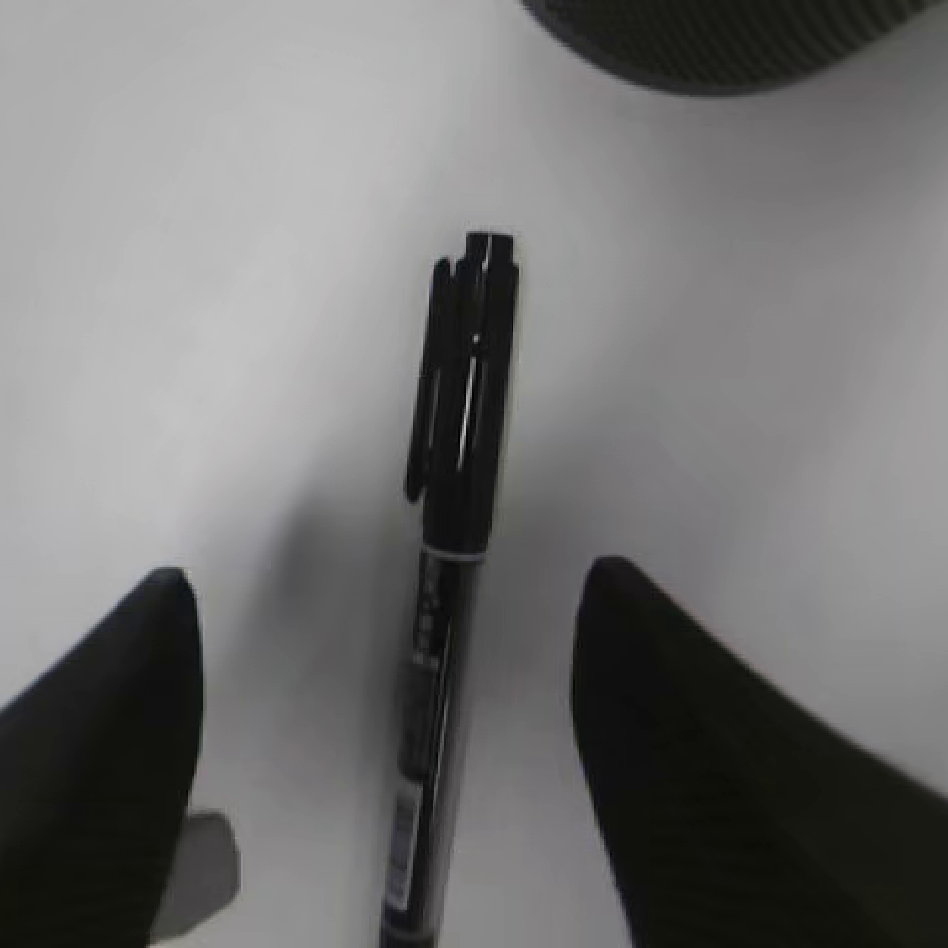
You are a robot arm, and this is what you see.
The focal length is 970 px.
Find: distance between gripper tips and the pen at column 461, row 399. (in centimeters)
4.5 cm away.
